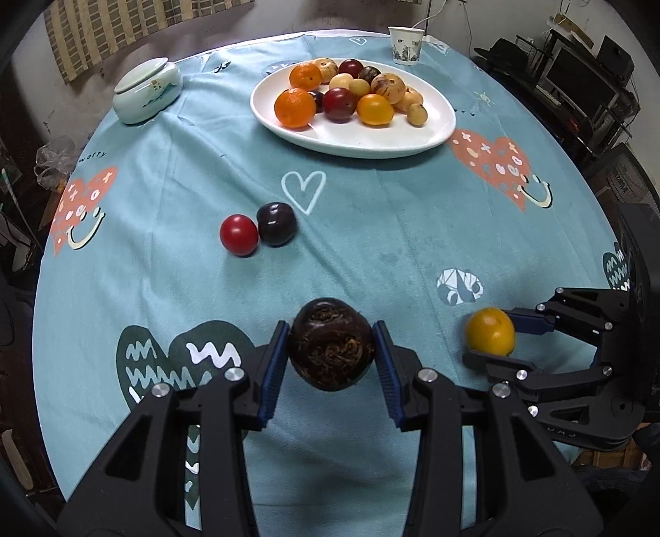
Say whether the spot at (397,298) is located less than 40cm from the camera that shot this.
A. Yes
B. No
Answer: A. Yes
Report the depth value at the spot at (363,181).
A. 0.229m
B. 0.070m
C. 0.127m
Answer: A. 0.229m
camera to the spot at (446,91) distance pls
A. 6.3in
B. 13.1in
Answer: B. 13.1in
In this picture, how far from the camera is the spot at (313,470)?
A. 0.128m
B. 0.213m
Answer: A. 0.128m
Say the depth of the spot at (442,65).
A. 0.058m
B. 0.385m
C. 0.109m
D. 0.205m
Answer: B. 0.385m
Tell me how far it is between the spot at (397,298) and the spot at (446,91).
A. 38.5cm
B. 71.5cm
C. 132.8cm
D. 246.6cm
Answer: A. 38.5cm
